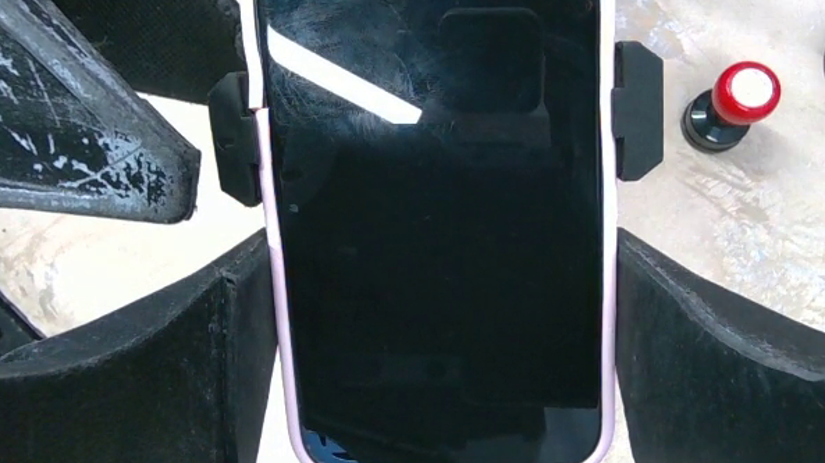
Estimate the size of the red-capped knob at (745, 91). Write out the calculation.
Actual size: about 3.6 cm
Endpoints: (745, 61), (745, 124)
Apparent size = 124 - 61 = 63 px
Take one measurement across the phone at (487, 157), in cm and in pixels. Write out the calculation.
Actual size: about 7.3 cm
Endpoints: (262, 159), (614, 157)
Apparent size = sqrt((614 - 262)^2 + (159 - 157)^2) = 352 px
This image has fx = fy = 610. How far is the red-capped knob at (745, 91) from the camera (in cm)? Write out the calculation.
Depth = focal length * actual size / apparent size = 610 * 3.6 / 63 = 34.9 cm
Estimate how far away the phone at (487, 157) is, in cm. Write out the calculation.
Depth = focal length * actual size / apparent size = 610 * 7.3 / 352 = 12.7 cm
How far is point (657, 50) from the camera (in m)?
0.43
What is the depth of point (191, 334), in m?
0.09
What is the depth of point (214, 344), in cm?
9.8
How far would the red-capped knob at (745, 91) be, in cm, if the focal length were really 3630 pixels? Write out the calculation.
Depth = focal length * actual size / apparent size = 3630 * 3.6 / 63 = 207.4 cm
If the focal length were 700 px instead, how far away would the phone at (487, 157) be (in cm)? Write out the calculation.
Depth = focal length * actual size / apparent size = 700 * 7.3 / 352 = 14.5 cm
